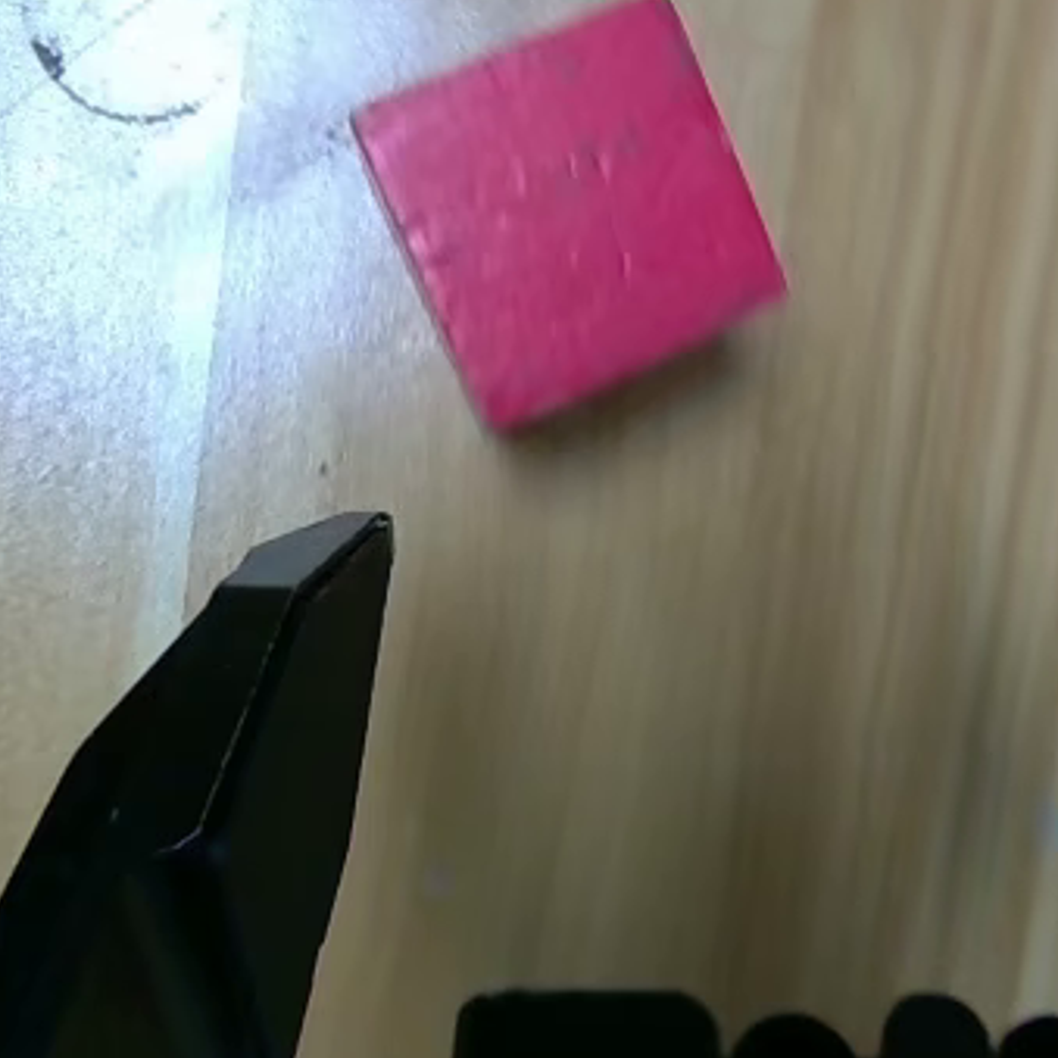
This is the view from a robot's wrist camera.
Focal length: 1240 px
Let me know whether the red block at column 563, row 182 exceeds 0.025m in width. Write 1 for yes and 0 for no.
1
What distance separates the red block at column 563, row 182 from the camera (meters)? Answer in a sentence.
The red block at column 563, row 182 is at a depth of 0.141m.
